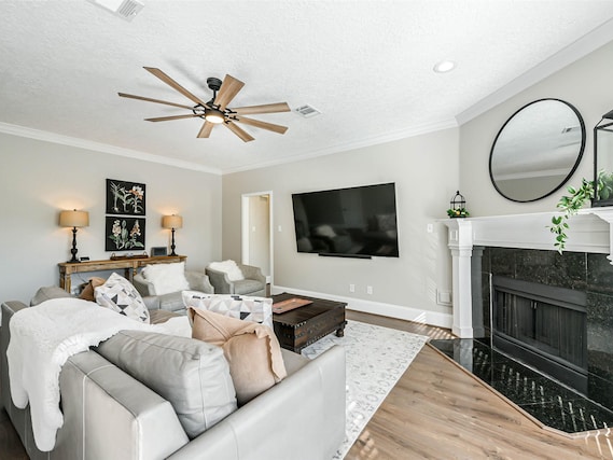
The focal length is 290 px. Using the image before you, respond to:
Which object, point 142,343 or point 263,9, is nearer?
point 142,343

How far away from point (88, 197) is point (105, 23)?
11.0ft

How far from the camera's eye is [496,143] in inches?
115

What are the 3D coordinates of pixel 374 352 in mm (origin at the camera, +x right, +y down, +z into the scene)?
(692, 1241, 2911)

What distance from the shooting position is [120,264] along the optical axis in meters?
4.52

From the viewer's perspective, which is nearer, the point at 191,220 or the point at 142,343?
the point at 142,343

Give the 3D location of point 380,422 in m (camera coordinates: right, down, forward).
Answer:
(0.49, 1.26, 1.88)

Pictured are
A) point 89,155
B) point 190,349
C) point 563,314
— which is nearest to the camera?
point 190,349

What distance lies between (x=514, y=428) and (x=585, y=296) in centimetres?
111

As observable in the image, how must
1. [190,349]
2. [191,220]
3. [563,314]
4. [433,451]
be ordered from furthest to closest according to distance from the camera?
[191,220], [563,314], [433,451], [190,349]

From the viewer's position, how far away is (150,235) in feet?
17.3

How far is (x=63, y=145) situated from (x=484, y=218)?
5637 mm

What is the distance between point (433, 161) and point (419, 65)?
152 centimetres

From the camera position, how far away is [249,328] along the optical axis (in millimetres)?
1336

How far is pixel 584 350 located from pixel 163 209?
19.4 feet

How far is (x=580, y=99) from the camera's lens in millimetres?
2183

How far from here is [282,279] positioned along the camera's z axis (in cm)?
537

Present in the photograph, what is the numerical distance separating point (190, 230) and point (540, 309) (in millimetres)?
5532

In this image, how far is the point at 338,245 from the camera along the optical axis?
456cm

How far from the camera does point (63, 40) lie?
218cm

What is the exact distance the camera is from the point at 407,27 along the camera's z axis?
1973 millimetres

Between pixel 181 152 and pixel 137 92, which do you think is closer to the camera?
pixel 137 92

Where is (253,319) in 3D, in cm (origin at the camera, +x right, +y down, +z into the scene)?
(-30, 52, 171)
